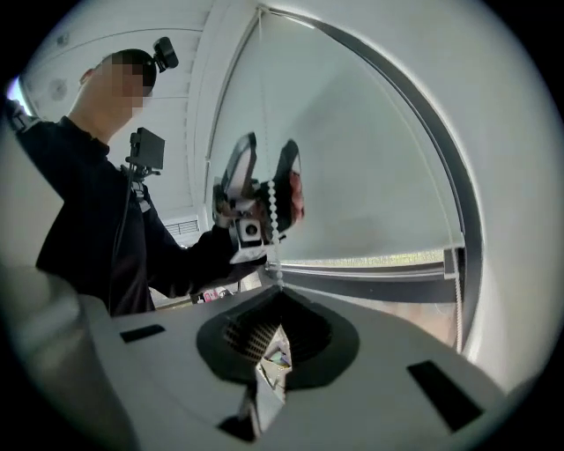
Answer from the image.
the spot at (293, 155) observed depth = 0.145 m.
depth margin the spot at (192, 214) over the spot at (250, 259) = 3.311 m.
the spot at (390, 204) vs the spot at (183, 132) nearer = The spot at (390, 204).
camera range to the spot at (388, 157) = 0.213 m.
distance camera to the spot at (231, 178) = 0.145 m.
